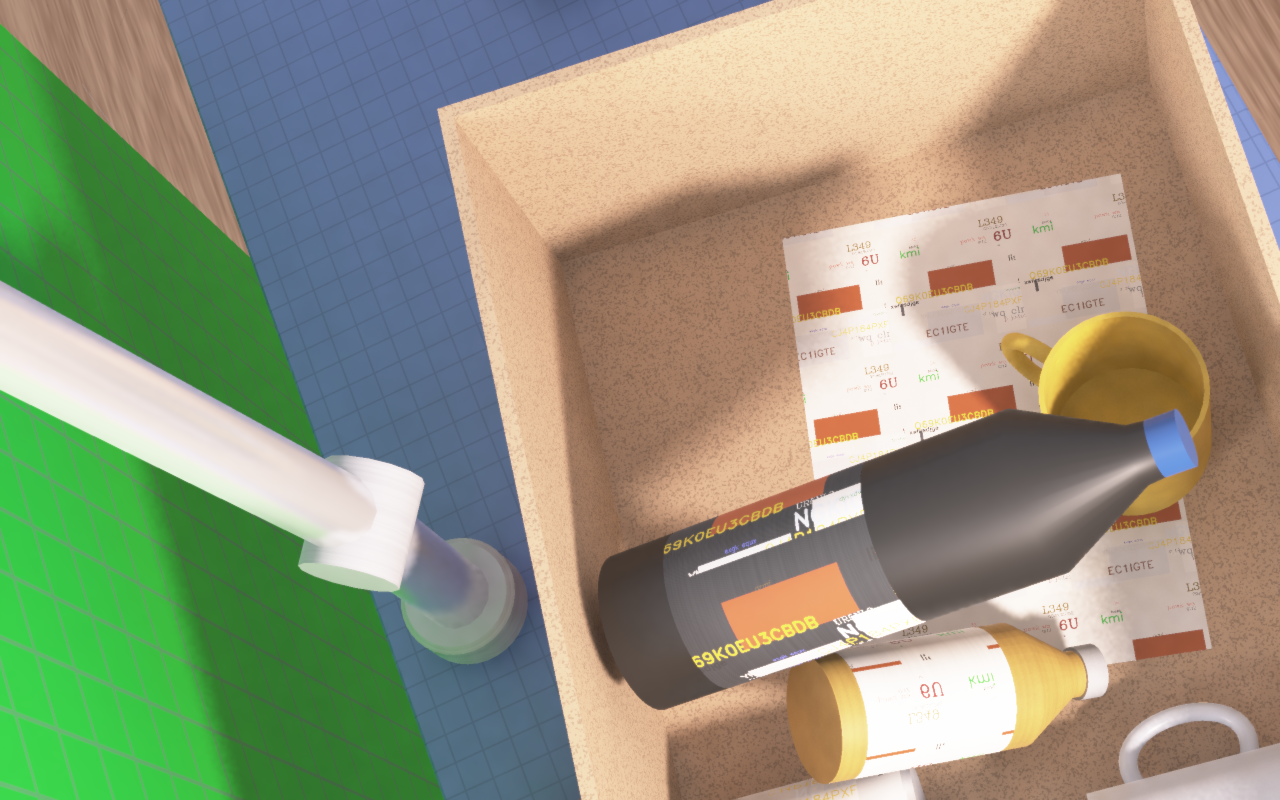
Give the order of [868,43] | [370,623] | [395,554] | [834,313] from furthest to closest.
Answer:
[370,623]
[834,313]
[868,43]
[395,554]

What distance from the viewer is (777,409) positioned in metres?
1.386

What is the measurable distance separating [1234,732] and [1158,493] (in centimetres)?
13.8

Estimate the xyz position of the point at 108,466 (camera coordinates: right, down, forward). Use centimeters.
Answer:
(-33.2, 4.2, 142.2)

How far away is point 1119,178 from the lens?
137.9 centimetres

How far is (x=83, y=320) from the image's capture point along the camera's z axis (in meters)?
1.505

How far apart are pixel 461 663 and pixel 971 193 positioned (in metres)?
0.425

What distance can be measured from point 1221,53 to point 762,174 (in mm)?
823

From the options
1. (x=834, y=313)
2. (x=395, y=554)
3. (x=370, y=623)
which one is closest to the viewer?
(x=395, y=554)

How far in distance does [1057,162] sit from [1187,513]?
0.235 m

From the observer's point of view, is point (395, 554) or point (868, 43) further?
point (868, 43)

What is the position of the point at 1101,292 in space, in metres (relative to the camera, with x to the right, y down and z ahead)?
(0.276, -0.064, 1.359)

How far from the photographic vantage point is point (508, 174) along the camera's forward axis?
4.357 feet

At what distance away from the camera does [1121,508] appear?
1121 mm

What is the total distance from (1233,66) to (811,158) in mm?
807

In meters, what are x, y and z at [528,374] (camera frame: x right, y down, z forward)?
(-0.061, -0.014, 1.248)

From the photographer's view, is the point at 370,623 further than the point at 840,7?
Yes

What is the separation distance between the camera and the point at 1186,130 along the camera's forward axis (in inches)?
50.49

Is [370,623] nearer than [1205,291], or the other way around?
[1205,291]

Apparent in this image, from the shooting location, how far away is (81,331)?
1.006 metres

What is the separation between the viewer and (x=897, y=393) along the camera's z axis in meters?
1.370

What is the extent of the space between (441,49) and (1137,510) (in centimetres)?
56.2

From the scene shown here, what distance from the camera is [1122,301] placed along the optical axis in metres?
1.354
